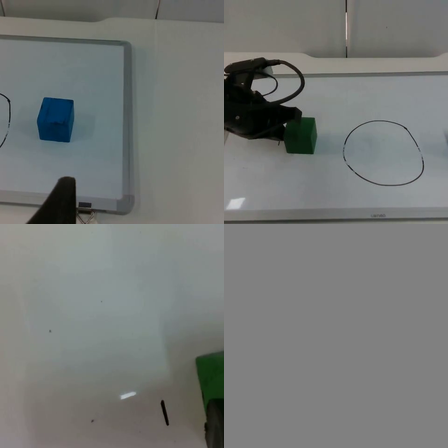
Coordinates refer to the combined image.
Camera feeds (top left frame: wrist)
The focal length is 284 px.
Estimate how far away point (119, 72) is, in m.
0.571
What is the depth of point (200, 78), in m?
0.567
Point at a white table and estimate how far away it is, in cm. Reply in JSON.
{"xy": [186, 117], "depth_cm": 50.0}
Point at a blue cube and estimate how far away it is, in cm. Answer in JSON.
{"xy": [56, 119], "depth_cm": 42.5}
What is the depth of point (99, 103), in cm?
51.5
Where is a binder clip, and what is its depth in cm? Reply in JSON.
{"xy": [85, 207], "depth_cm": 38.4}
